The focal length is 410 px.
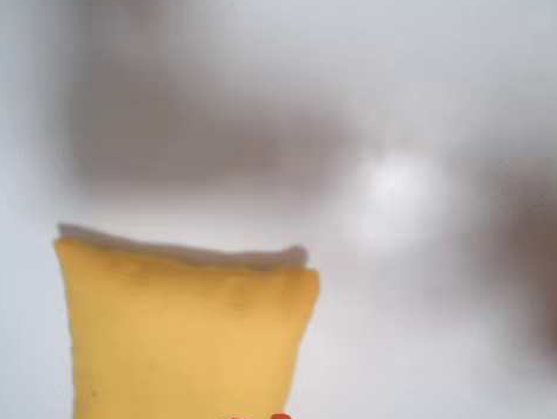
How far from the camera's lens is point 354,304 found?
0.207 meters

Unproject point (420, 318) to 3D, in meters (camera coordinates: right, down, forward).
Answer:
(0.070, 0.055, 0.211)

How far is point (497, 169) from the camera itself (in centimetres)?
18.4

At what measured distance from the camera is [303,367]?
22.0 cm

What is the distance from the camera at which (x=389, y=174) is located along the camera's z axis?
0.602 feet

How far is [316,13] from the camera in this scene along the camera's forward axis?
0.160 m

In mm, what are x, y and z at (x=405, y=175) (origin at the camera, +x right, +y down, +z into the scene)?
(54, -14, 184)

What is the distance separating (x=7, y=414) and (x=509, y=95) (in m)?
0.309

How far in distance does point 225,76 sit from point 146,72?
1.27 inches

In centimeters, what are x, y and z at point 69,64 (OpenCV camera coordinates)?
(-8.5, -5.9, 16.3)

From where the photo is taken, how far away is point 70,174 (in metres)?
0.179

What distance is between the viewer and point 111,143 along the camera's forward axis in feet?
0.573

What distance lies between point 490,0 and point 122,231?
17.7 cm

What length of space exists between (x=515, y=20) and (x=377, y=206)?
0.281ft

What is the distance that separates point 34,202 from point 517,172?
215 millimetres

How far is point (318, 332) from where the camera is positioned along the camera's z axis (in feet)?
0.698

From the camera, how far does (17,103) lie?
16.8 centimetres

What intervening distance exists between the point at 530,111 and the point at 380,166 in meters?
0.061
